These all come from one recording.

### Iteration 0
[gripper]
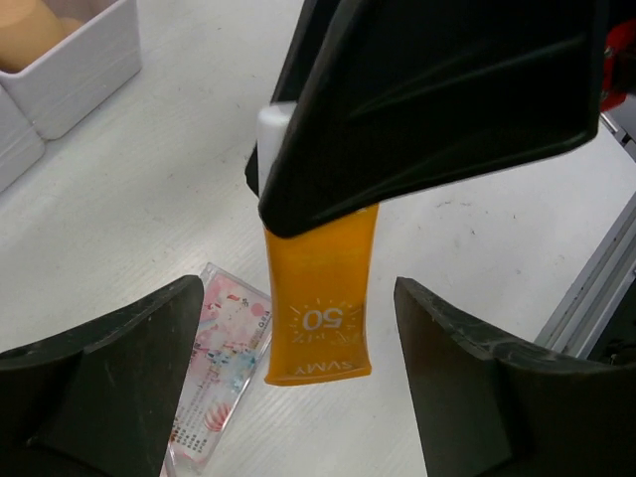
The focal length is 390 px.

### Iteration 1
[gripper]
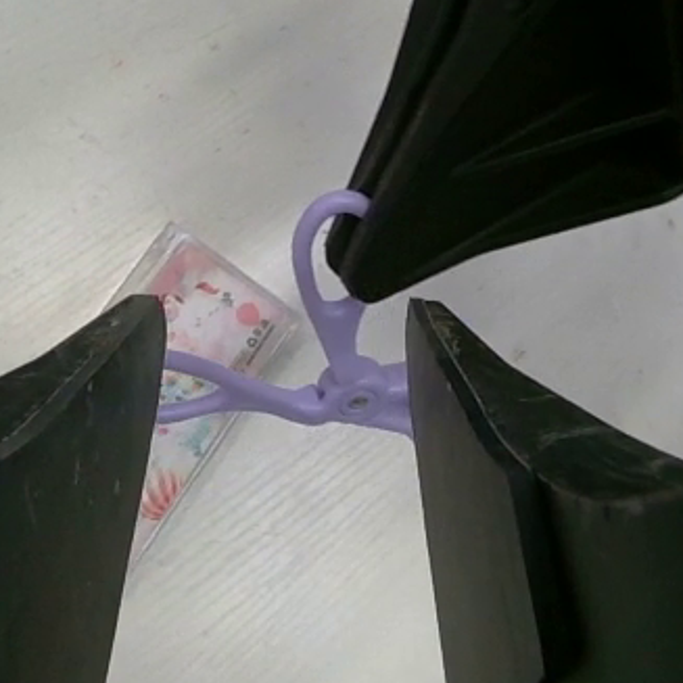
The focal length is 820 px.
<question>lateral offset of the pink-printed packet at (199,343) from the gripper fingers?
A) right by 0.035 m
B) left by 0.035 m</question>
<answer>B)</answer>
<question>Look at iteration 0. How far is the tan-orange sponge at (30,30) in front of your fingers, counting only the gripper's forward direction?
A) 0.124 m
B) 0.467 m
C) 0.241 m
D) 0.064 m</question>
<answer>A)</answer>
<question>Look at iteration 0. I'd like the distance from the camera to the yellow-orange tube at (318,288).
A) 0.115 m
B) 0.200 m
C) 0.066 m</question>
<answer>A)</answer>
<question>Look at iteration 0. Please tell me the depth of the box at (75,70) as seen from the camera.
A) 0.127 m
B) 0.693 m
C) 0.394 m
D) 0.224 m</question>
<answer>D)</answer>
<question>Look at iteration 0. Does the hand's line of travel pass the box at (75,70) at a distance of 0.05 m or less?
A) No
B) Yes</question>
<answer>A)</answer>
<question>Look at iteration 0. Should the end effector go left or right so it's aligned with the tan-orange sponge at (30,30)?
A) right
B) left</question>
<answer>B)</answer>
